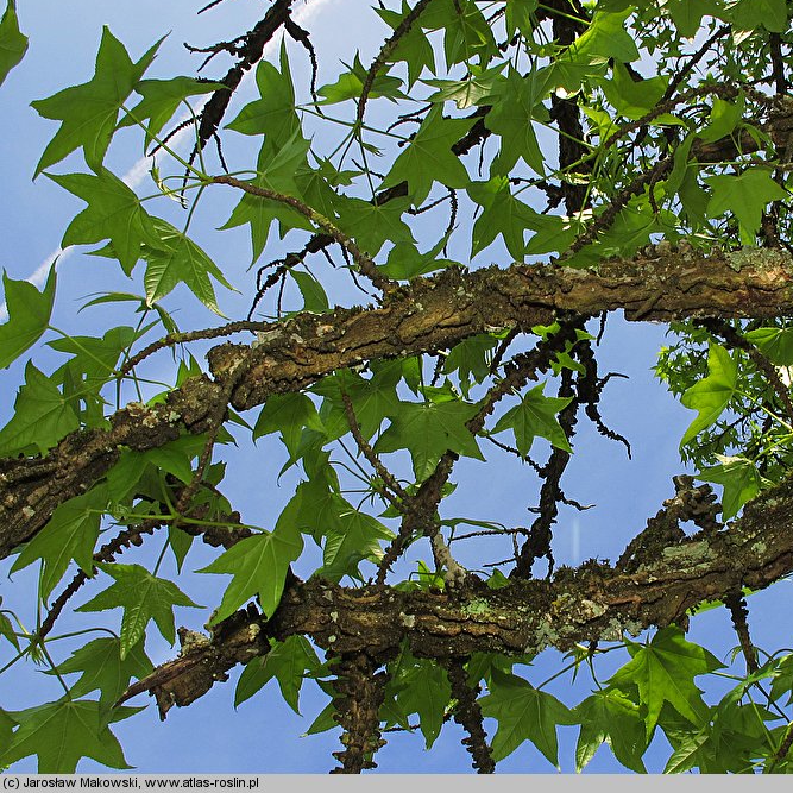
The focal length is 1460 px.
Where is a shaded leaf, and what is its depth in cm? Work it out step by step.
Position in the image: (139, 603)
Opposite edges: (105, 589), (200, 606)
Span in pixels = √((200 - 105)² + (606 - 589)²) = 97 px
True span ≈ 9.3 cm
Depth = focal length × true span / span in pixels = 1460 × 9.3 / 97 = 140.0 cm
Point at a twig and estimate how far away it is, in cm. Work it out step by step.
Position in the image: (322, 225)
Opposite edges: (225, 175), (396, 284)
Span in pixels = √((396 - 225)² + (284 - 175)²) = 203 px
True span ≈ 19.1 cm
Depth = focal length × true span / span in pixels = 1460 × 19.1 / 203 = 137.4 cm
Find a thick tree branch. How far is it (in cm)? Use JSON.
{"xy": [558, 599], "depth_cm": 142.1}
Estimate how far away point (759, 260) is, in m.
1.436
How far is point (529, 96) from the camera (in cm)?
151.1
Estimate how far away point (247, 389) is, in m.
1.381
